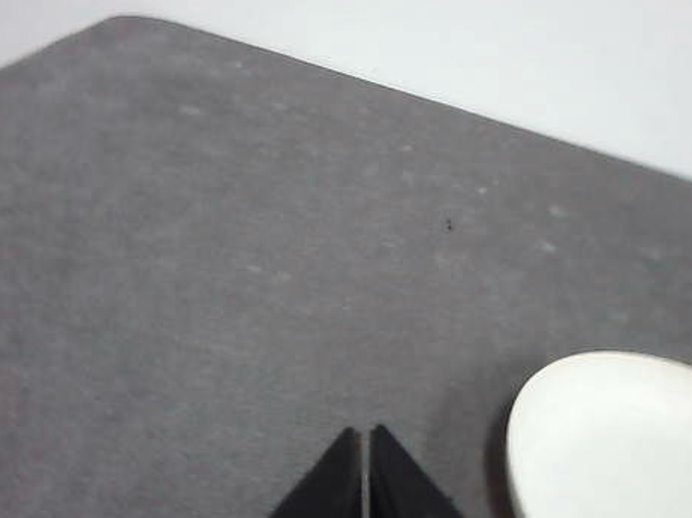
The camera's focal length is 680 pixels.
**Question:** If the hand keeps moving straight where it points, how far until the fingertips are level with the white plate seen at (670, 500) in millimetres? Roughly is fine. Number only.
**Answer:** 151

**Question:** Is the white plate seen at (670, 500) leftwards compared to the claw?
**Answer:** No

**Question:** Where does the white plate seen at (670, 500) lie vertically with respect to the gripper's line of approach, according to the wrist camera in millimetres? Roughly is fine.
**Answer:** down by 130

